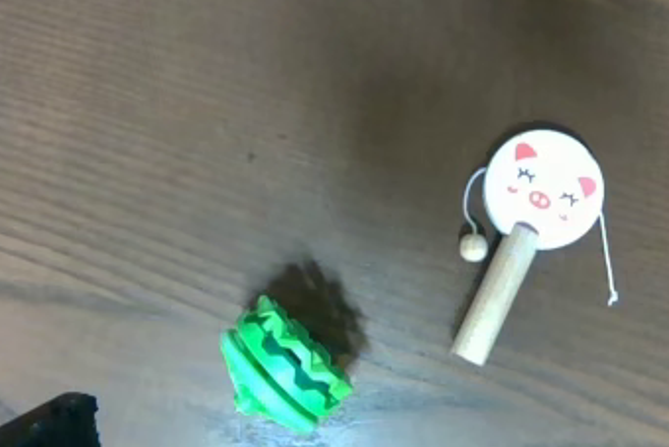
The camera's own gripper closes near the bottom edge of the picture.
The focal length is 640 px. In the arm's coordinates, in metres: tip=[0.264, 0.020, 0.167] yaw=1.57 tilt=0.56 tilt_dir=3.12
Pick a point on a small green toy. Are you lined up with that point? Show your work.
Small green toy: pixel (294, 388)
Going straight down, the gripper lands at: (389, 325)
Offset right in the image ≈ -0.034 m
Offset up in the image ≈ -0.018 m
Image right, in the arm's axes = (cos(yaw), sin(yaw)) = (cos(1.57), sin(1.57)) = (0.001, 1.000)
Image up, in the arm's axes = (-sin(yaw), cos(yaw)) = (-1.000, 0.001)
Move = offset right × image right + offset up × image up = -0.034 × (0.001, 1.000) + (-0.018) × (-1.000, 0.001) = (0.018, -0.034) m
Goal = tip + move = (0.264, 0.020) + (0.018, -0.034) = (0.282, -0.014) m
Length of the move = √(0.018² + (-0.034)²) = 0.038 m
Lined up (within 0.02 m)? 0.038 ≥ 0.02, so no
